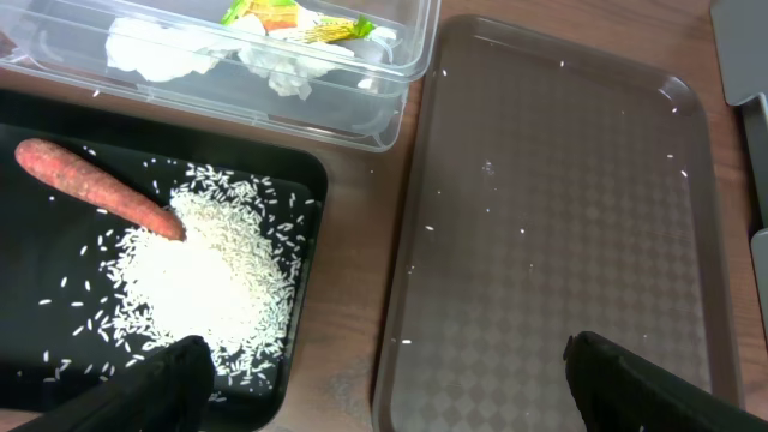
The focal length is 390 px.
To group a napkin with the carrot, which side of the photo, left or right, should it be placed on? left
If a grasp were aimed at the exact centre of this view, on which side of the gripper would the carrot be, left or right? left
